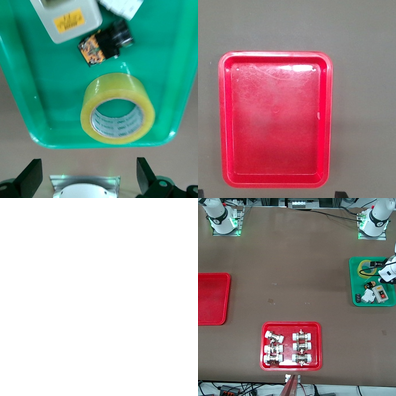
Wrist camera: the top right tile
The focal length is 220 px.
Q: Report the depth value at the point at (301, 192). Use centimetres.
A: The point at (301, 192) sits about 57.4 centimetres away.
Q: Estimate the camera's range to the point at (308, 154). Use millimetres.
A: Roughly 565 millimetres.
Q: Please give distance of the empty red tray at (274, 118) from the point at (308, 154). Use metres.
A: Looks like 0.128 metres.
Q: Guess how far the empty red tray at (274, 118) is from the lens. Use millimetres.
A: About 554 millimetres.
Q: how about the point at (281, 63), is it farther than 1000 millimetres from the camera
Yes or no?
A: No
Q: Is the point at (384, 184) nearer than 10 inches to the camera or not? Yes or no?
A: No
